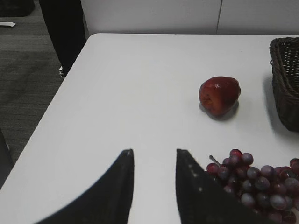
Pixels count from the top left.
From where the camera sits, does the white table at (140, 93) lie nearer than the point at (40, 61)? yes
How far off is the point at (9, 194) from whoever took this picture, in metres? It's 0.369 m away.
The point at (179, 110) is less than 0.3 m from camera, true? no
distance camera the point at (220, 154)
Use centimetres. 38.2 cm.
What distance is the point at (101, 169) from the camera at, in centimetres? The depth is 38.3 cm.
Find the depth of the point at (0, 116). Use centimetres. 144.4 cm.
